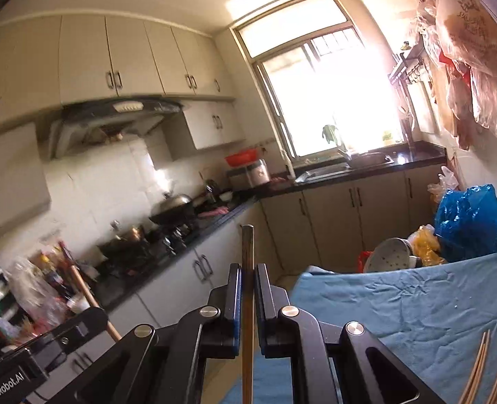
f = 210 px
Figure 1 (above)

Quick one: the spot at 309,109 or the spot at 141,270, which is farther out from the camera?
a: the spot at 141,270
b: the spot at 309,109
b
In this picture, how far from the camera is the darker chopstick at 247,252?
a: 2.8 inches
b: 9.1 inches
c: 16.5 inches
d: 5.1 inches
d
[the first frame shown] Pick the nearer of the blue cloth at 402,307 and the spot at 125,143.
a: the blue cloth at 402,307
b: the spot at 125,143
a
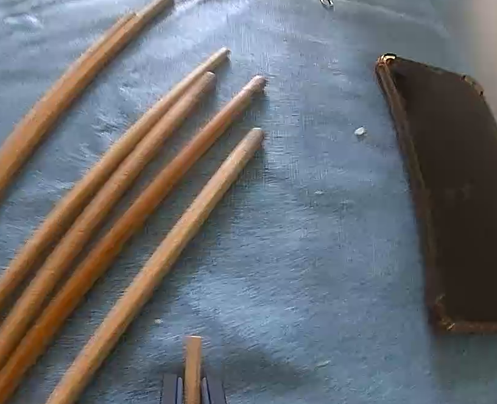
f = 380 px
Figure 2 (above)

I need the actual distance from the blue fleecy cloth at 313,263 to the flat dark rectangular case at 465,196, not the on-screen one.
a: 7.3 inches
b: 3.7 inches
b
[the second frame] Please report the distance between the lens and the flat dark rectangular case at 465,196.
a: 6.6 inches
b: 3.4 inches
a
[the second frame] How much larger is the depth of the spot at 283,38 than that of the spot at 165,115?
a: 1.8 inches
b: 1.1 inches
a
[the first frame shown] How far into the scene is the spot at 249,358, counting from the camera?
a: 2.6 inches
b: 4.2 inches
b
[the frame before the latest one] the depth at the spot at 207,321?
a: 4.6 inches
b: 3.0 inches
b
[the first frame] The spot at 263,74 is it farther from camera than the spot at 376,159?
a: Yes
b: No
a
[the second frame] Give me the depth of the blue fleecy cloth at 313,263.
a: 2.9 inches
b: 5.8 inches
b
